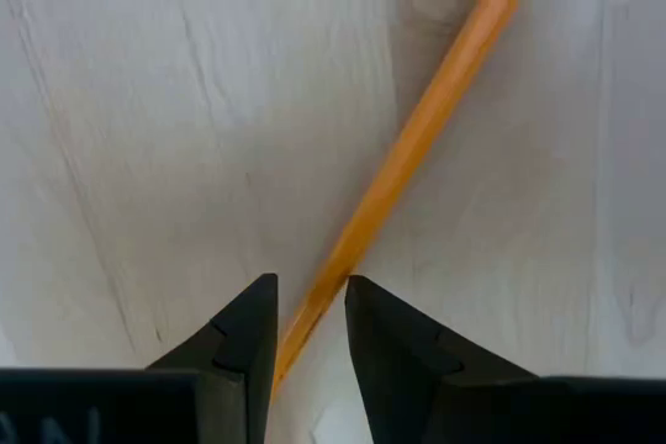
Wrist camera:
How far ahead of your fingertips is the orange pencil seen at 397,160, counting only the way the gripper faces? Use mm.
5 mm
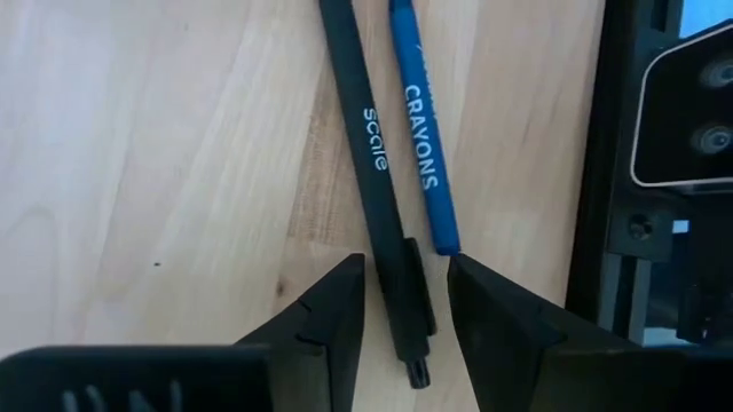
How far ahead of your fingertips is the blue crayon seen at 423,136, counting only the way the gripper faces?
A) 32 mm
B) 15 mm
B) 15 mm
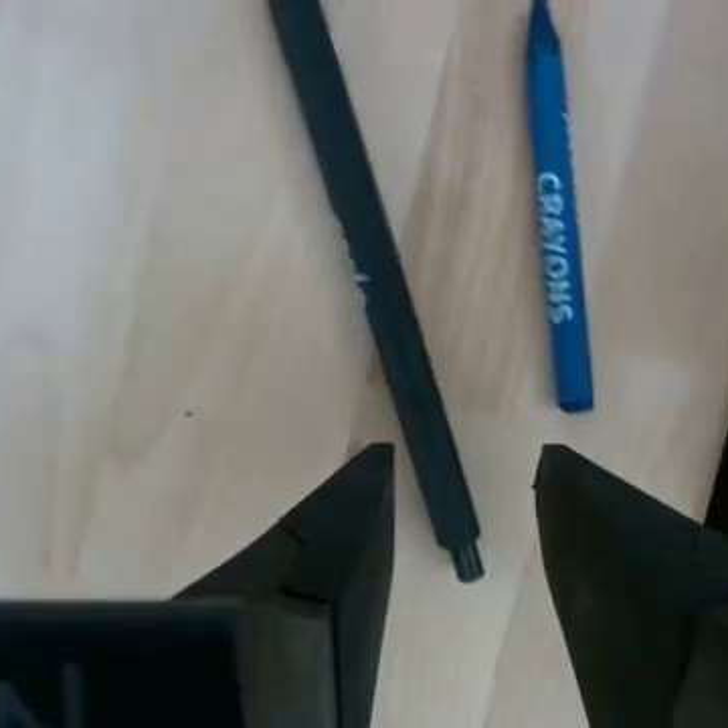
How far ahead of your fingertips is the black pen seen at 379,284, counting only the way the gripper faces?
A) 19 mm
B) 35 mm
B) 35 mm
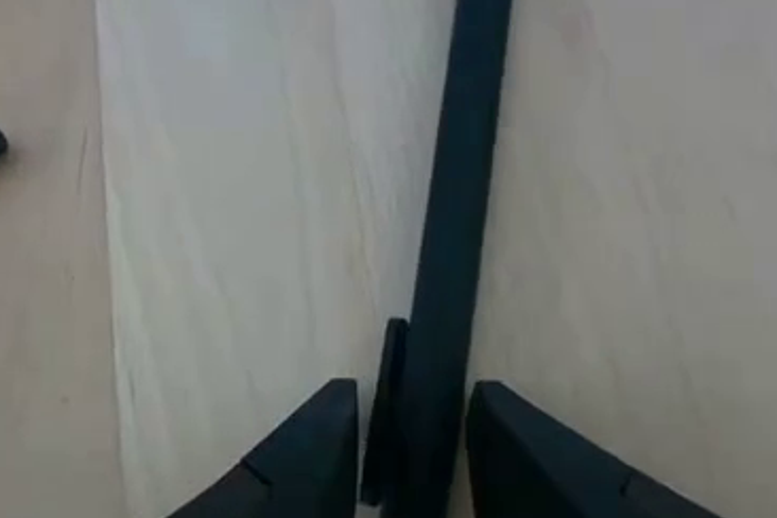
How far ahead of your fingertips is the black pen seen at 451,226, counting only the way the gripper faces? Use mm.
12 mm
